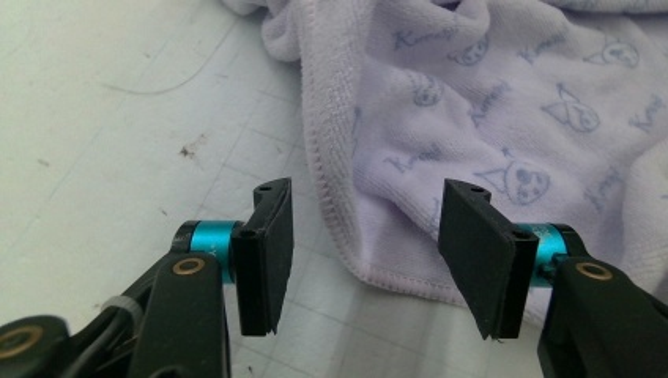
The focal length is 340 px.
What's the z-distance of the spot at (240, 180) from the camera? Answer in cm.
14.0 cm.
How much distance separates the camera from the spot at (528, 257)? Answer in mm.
70 mm.
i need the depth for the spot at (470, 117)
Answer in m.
0.154 m.
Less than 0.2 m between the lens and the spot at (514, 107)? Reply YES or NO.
YES.
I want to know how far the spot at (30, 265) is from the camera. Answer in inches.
4.9 in.
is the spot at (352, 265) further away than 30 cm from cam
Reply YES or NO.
NO.
